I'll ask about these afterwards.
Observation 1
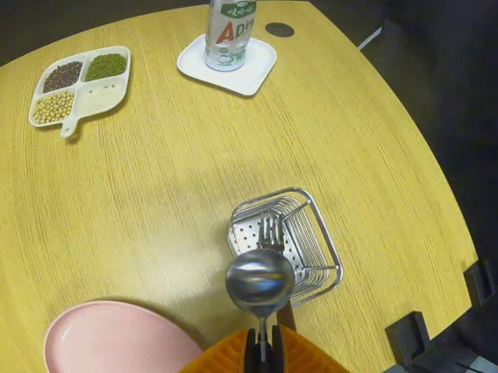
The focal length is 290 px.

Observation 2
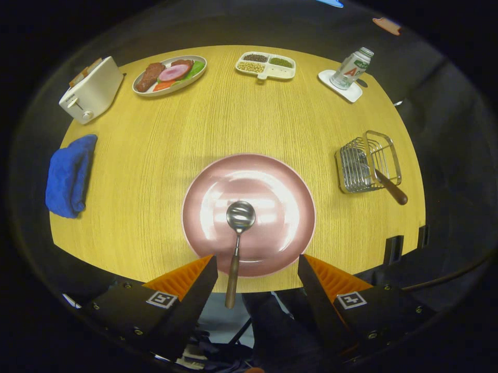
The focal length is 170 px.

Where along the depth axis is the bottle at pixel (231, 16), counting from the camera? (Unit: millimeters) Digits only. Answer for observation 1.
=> 324
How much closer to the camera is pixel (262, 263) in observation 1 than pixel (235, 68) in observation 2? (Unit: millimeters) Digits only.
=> 219
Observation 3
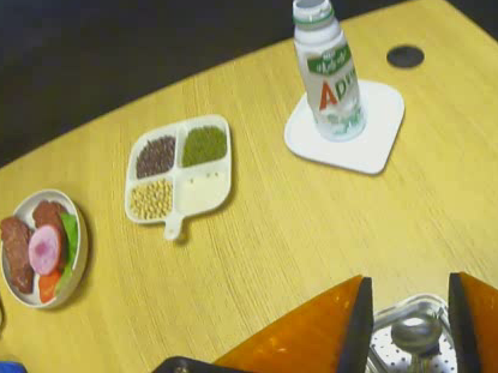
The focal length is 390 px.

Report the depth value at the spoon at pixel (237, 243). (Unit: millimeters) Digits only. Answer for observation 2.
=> 237
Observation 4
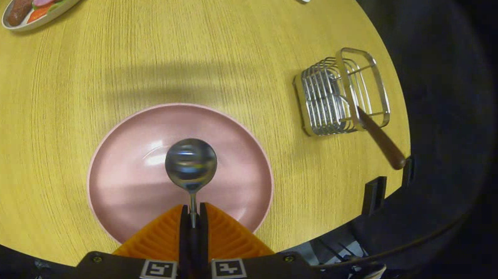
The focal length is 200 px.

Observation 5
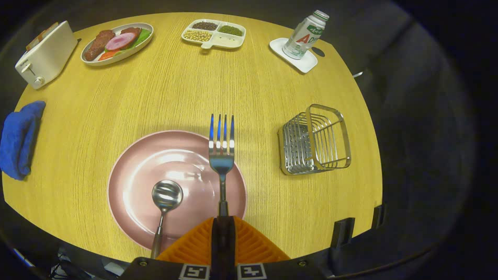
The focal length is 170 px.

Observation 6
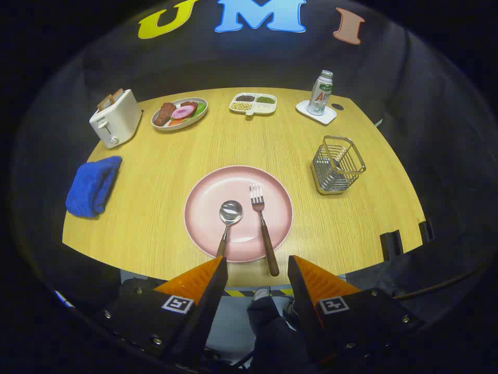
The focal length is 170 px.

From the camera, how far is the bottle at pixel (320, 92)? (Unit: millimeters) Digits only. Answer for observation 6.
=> 450
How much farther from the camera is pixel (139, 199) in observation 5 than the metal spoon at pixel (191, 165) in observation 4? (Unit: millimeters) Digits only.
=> 70
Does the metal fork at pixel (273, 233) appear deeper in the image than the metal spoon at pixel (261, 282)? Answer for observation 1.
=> Yes.
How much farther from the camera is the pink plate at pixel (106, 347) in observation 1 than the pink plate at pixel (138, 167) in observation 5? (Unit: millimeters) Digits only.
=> 37
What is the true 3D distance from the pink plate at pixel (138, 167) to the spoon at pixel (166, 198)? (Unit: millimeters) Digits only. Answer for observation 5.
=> 68
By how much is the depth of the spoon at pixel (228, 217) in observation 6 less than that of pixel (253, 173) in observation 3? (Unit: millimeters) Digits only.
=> 156
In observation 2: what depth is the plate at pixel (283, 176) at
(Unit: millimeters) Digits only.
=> 264
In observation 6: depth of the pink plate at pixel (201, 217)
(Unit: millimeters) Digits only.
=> 345
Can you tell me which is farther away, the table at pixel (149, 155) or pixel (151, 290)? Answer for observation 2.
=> table at pixel (149, 155)
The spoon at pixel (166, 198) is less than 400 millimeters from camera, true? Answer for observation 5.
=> Yes.
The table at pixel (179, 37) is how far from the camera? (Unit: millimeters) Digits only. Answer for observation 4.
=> 227
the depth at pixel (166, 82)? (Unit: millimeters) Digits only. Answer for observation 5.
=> 284
